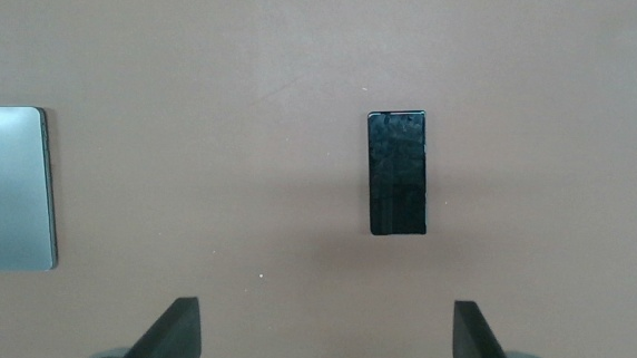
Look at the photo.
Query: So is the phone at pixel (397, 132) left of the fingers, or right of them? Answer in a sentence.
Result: Relative to the end effector, the phone at pixel (397, 132) falls on the right.
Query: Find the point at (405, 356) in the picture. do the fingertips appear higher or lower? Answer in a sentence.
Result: In the picture, the fingertips appear higher than the point at (405, 356).
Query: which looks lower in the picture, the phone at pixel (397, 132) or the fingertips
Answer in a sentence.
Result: The fingertips are lower in the picture.
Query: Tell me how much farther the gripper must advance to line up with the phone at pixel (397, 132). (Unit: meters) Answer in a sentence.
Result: The fingertips would draw even with the phone at pixel (397, 132) after a forward move of 0.377 m.
